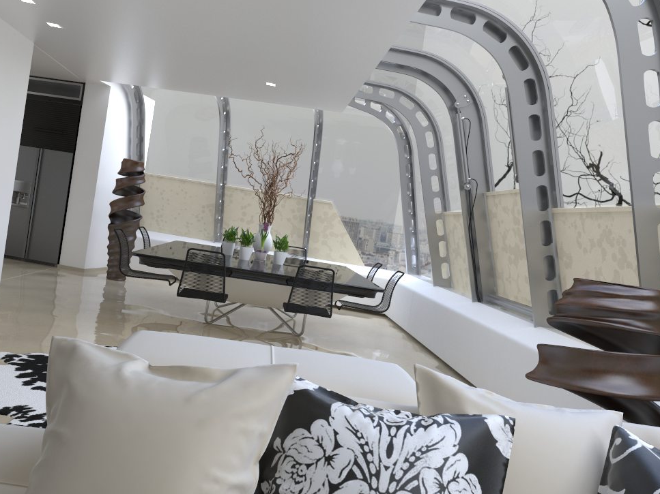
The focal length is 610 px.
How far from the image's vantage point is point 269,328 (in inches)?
280

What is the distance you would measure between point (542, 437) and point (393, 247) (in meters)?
8.73

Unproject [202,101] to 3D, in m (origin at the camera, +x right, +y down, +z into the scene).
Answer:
(-2.08, -2.37, 9.89)

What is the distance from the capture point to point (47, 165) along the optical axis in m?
9.43

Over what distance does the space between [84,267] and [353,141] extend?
4667 millimetres

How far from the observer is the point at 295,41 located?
550 cm

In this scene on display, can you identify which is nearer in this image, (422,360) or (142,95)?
(422,360)

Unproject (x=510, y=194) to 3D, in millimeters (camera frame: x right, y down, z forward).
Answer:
(1746, -507, 5845)

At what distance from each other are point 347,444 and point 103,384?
20.9 inches

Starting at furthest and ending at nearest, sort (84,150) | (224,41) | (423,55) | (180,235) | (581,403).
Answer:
(180,235), (84,150), (423,55), (224,41), (581,403)

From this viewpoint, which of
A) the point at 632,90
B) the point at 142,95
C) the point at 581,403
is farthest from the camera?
the point at 142,95

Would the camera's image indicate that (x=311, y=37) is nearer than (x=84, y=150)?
Yes

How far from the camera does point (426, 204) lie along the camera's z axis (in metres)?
8.12

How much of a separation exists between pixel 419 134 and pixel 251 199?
341 cm

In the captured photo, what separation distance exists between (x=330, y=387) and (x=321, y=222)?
8.49 m

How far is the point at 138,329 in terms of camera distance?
5939 mm

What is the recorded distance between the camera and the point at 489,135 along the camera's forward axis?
6372 millimetres

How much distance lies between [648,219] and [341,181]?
22.0 ft

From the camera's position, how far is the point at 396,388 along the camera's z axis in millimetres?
1794

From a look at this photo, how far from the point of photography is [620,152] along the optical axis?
4.12 metres

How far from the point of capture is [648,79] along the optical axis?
3.74 m

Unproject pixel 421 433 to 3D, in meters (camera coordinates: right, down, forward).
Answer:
(0.20, 0.40, 1.31)
